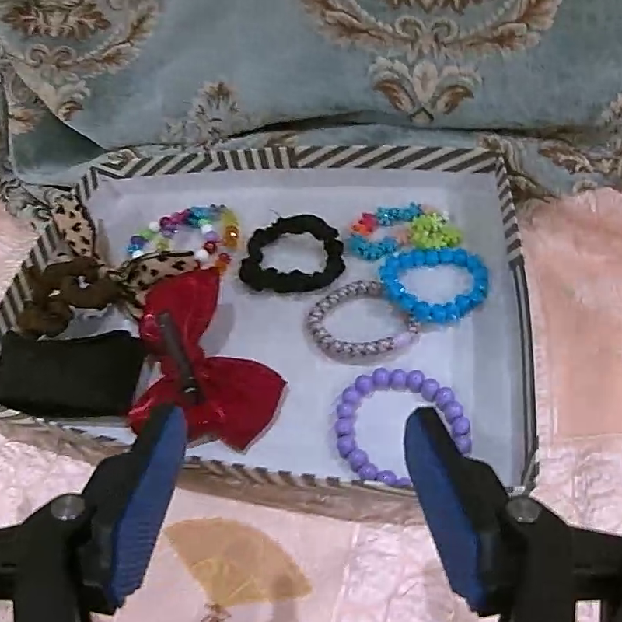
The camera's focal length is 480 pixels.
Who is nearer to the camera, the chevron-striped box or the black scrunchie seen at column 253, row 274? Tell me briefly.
The chevron-striped box is nearer.
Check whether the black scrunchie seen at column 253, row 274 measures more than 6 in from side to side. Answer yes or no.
no
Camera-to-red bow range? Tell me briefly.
9.5 in or so.
